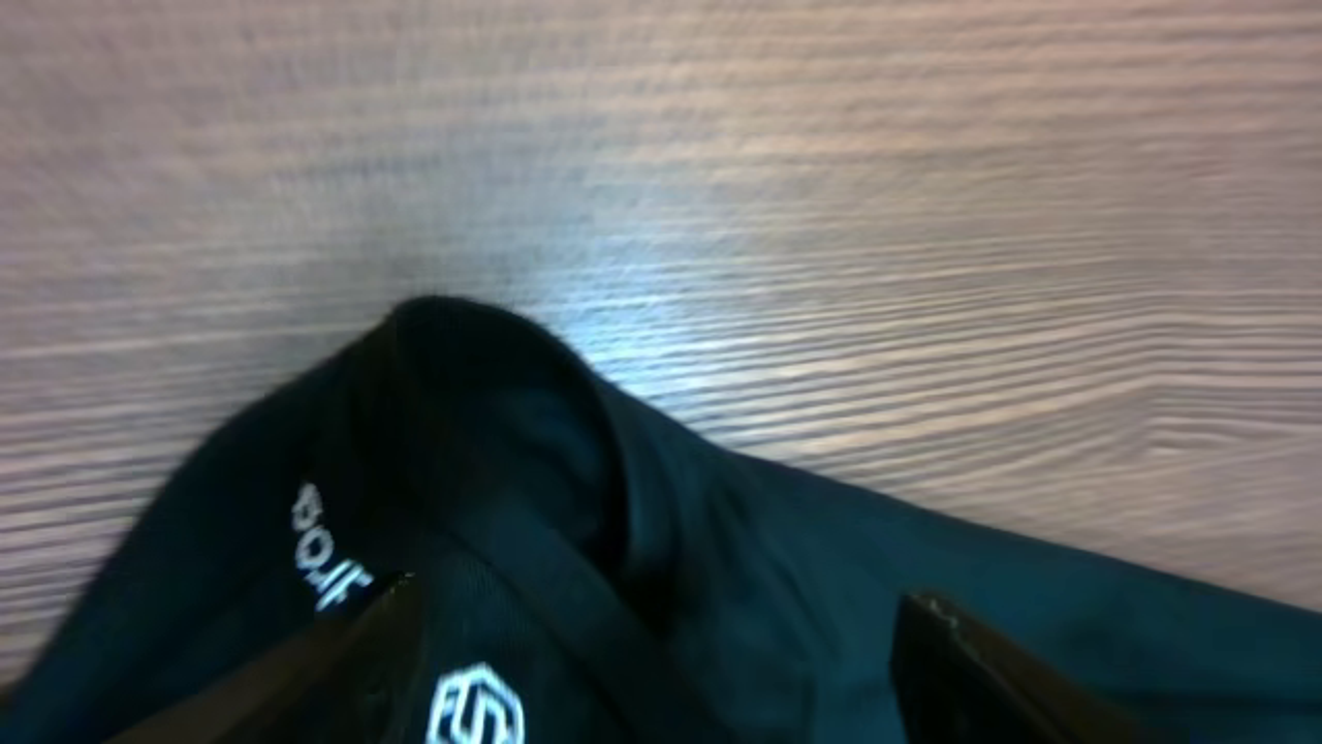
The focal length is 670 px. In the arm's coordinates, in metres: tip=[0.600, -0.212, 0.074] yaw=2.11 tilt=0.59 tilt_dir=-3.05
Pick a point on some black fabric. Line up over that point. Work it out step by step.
Black fabric: pixel (759, 559)
Where the gripper would land: (576, 530)
Gap right in the image ≈ 0.049 m
Gap up in the image ≈ -0.010 m
Image right, in the arm's axes = (cos(yaw), sin(yaw)) = (cos(2.11), sin(2.11)) = (-0.513, 0.858)
Image up, in the arm's axes = (-sin(yaw), cos(yaw)) = (-0.858, -0.513)
Move = gap right × image right + gap up × image up = 0.049 × (-0.513, 0.858) + (-0.010) × (-0.858, -0.513) = (-0.017, 0.047) m
Goal = tip + move = (0.600, -0.212) + (-0.017, 0.047) = (0.583, -0.165) m
Distance to move = √((-0.017)² + 0.047²) = 0.050 m
Lined up already (within 0.02 m)? 0.050 ≥ 0.02, so no
